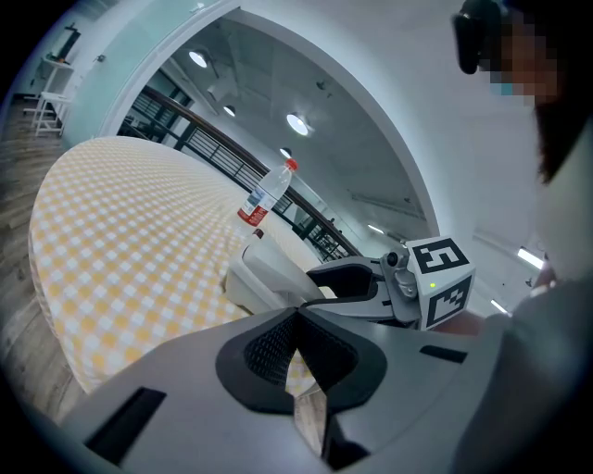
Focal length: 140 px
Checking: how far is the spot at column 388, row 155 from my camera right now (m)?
approx. 2.718 metres

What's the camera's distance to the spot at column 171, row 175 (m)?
approx. 0.297 metres

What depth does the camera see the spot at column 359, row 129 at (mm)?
approx. 2664 millimetres

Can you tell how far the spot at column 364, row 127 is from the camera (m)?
approx. 2.526 metres

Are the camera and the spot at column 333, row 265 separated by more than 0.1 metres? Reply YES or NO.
YES

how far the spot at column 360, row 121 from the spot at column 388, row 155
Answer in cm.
approx. 102.6 centimetres

